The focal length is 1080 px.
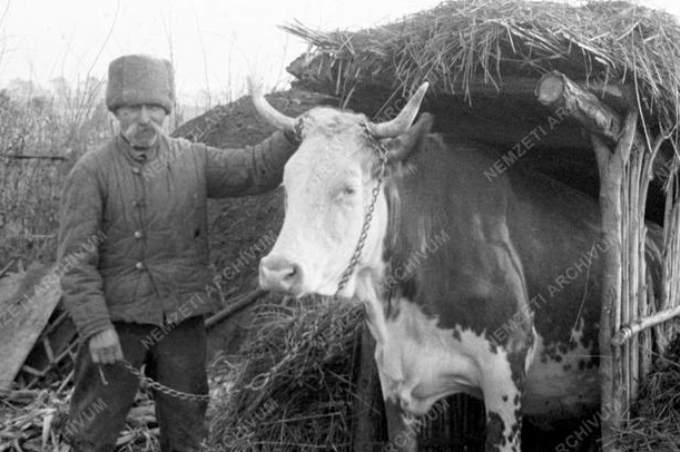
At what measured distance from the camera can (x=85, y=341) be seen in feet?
15.9

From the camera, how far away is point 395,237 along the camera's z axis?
5141mm

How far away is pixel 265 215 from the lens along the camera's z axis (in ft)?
30.0

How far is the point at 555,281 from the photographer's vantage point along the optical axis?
220 inches

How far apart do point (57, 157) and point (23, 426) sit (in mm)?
4436

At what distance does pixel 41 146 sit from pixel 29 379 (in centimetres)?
415

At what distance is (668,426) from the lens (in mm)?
4868

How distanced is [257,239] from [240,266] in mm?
284

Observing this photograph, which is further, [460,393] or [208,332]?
[208,332]

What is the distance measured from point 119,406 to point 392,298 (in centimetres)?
138

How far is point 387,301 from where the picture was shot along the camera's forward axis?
521 centimetres

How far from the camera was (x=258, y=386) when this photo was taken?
6378 millimetres

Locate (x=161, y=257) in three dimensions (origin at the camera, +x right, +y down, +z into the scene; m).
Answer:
(-0.82, 0.15, 4.99)

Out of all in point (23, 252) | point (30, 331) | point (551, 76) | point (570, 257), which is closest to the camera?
point (551, 76)

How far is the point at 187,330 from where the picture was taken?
199 inches

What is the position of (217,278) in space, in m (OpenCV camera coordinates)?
(-1.00, 0.43, 8.80)

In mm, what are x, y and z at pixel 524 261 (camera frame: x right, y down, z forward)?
(951, 180, 5521)

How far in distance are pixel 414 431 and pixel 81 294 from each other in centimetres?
178

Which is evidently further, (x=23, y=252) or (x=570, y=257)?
(x=23, y=252)

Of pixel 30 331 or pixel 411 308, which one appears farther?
pixel 30 331

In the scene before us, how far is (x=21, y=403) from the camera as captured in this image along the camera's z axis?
302 inches

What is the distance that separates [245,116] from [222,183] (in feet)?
14.3

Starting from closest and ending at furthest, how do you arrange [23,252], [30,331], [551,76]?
[551,76], [30,331], [23,252]
